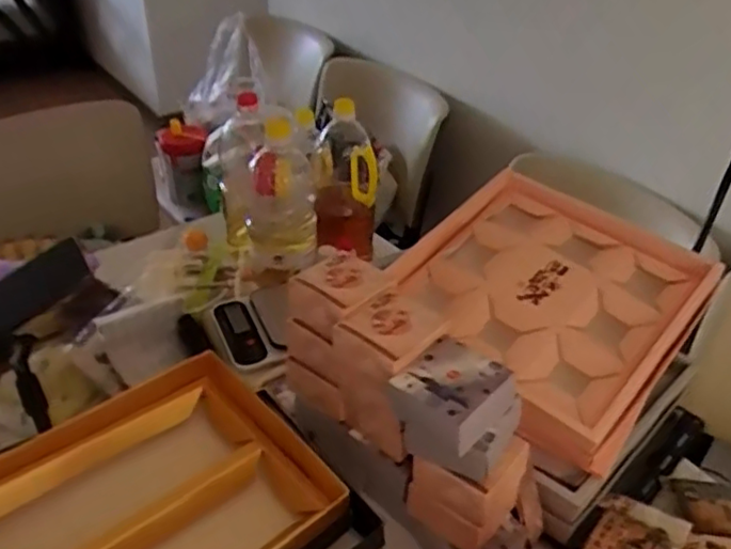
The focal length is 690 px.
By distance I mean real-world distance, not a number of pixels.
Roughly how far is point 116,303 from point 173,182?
104.8 centimetres

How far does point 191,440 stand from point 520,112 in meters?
1.314

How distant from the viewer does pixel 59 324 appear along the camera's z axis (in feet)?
3.136

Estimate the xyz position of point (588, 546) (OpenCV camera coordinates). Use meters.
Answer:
(0.233, 0.284, 0.723)

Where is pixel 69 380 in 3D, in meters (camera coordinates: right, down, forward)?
(-0.401, 0.144, 0.940)

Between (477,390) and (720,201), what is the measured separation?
49.2 cm

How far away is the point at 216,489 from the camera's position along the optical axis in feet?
2.090

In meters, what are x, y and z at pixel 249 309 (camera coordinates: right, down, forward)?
(-0.169, 0.050, 1.004)

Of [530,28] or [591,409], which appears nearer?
[591,409]

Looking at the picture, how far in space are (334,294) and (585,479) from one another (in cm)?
33.3

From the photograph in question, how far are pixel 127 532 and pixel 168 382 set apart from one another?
0.150m

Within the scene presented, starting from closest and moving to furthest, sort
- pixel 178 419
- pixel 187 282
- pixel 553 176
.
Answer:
1. pixel 178 419
2. pixel 187 282
3. pixel 553 176

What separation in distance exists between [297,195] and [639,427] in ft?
1.853

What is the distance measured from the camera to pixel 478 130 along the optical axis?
56.41 inches

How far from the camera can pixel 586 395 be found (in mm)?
768

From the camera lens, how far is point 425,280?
35.95 inches

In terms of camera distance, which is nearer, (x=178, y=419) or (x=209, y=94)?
(x=178, y=419)

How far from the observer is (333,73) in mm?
1465

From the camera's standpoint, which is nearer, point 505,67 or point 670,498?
point 670,498

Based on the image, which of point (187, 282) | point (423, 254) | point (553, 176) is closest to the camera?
point (423, 254)

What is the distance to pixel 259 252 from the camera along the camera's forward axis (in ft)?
3.444

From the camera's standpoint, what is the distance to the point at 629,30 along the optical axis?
1649mm

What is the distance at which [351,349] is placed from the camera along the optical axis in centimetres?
69.4
